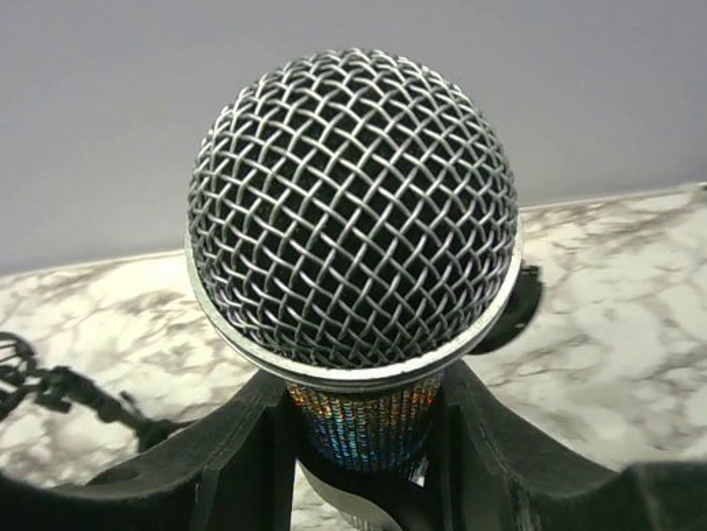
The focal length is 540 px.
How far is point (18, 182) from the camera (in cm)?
66.0
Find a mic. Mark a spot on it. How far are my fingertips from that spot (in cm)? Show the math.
Where the fingertips would meet: pixel (370, 371), depth ≈ 14.9 cm
Mic: pixel (354, 235), depth ≈ 7.0 cm
Forward = object depth − fingertip depth = 7.0 − 14.9 = -7.9 cm
Right of the fingertips ≈ 0.1 cm
Down from the fingertips ≈ -2.8 cm
Distance = √(forward² + right² + down²) = √((-7.9)² + 0.1² + (-2.8)²) = 8.4 cm
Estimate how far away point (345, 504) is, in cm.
13.0
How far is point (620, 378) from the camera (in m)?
0.534
